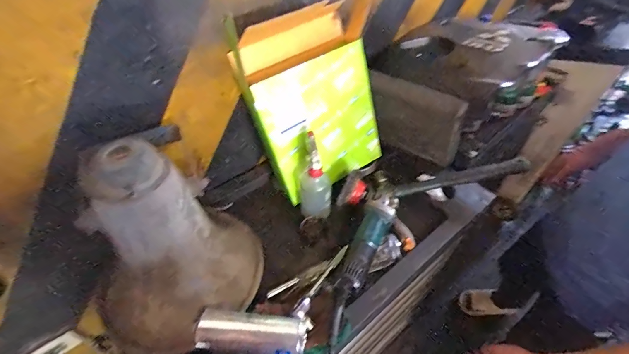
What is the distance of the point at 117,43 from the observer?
0.491 m

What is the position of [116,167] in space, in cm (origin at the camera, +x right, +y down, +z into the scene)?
(-25.6, -1.3, 41.2)

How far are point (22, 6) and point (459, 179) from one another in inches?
34.41

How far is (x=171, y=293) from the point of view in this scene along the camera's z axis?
0.520m

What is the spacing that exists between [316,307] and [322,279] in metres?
0.057

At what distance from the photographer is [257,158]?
82.6 centimetres

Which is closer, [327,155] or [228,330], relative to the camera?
[228,330]

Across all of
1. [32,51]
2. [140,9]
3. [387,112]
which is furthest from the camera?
[387,112]

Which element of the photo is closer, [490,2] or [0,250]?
[0,250]

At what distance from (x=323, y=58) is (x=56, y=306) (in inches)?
32.06

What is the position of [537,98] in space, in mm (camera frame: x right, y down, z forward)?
(744, -261, 1061)

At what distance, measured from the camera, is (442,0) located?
102.5cm

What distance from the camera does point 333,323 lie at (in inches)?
21.65

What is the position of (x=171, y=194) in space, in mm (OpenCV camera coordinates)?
(-200, 25, 444)

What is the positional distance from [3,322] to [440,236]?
0.933 meters

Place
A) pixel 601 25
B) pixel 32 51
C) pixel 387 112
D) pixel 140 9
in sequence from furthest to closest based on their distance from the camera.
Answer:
pixel 601 25 > pixel 387 112 > pixel 32 51 > pixel 140 9

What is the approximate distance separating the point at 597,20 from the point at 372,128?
1.173m

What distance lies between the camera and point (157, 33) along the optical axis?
0.527 metres

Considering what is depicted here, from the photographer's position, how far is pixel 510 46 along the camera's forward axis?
833 millimetres

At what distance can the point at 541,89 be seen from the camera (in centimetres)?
104.8

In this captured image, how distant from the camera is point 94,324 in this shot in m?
0.794

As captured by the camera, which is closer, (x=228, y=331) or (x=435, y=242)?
(x=228, y=331)

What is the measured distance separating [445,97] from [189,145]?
591mm
